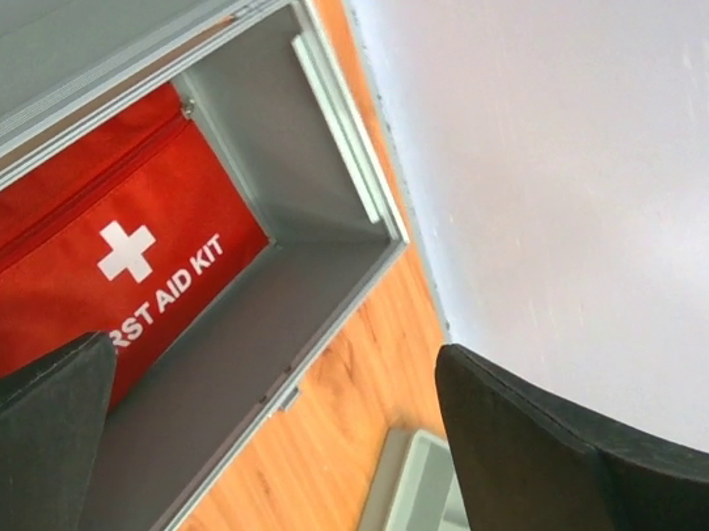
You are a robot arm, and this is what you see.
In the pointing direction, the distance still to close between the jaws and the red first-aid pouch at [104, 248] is 13 centimetres.
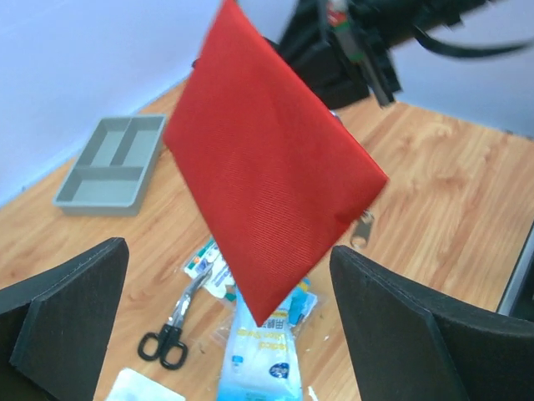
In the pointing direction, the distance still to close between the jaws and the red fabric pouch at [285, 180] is 6 centimetres.
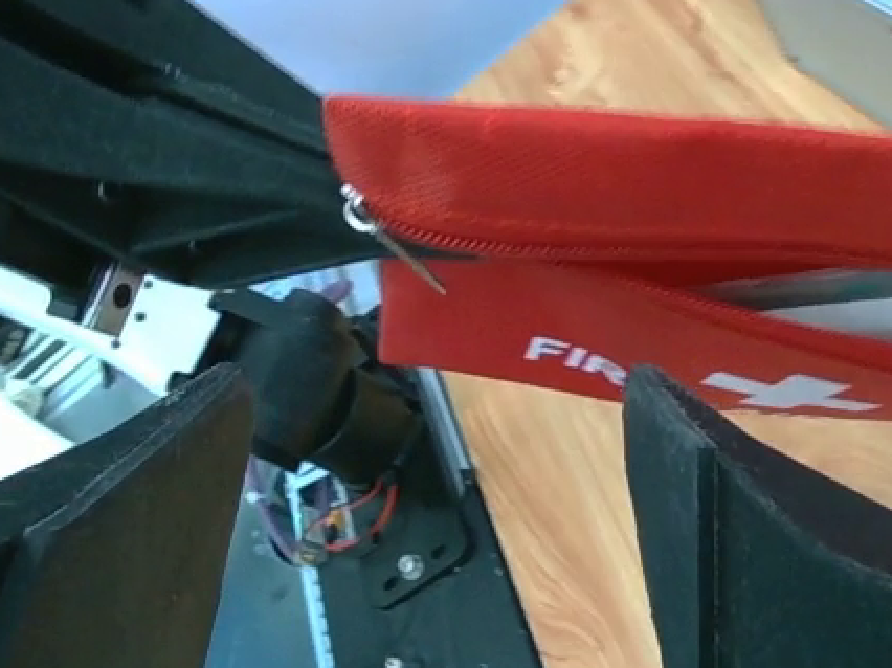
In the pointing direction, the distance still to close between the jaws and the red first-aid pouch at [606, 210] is 2 centimetres.
